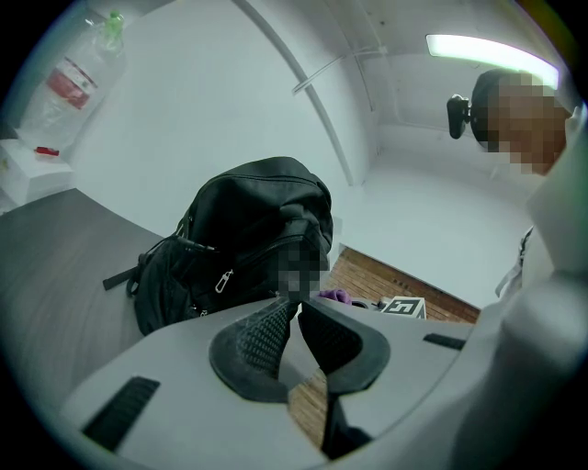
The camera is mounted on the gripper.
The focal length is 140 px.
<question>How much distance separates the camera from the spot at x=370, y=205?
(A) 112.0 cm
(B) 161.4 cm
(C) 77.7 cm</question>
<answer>(B) 161.4 cm</answer>
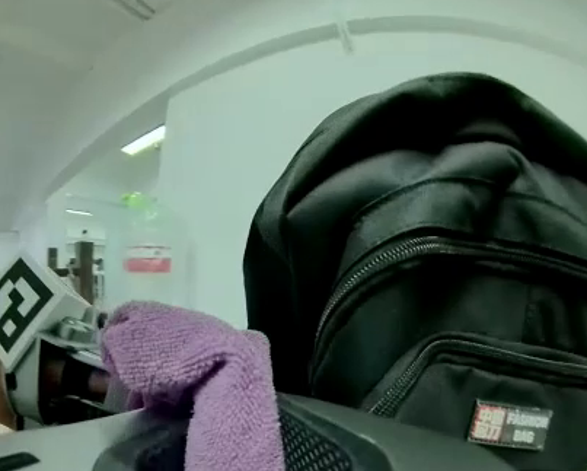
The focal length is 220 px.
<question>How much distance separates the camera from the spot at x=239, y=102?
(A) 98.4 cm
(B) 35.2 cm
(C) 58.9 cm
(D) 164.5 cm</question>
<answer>(A) 98.4 cm</answer>
